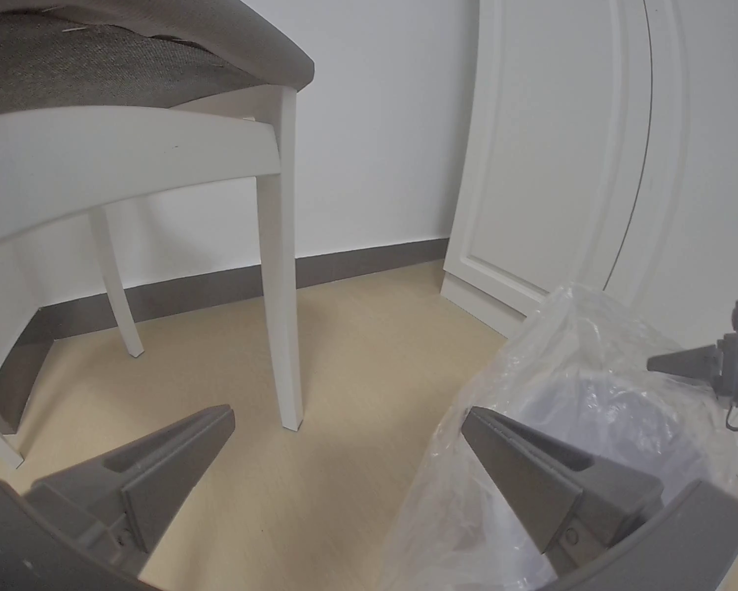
camera-to-pixel (x=333, y=117) distance (m) = 0.530
measured depth of pixel (x=484, y=328) (m) = 0.645
pixel (x=315, y=403) camera depth (m) = 0.397
pixel (x=326, y=321) ↔ pixel (x=484, y=328) distance (m) = 0.412
pixel (x=142, y=417) camera depth (m) = 0.291
camera distance pixel (x=443, y=208) minus pixel (x=486, y=215) (m) = 0.338
real distance pixel (x=142, y=417) to pixel (x=486, y=215) (m) = 0.809
